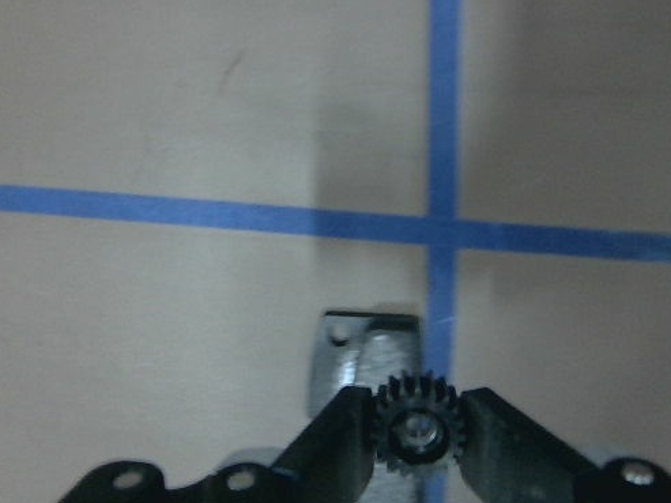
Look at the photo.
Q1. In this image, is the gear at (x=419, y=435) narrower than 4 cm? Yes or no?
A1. Yes.

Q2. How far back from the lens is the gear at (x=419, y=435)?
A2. That's 13.7 cm.

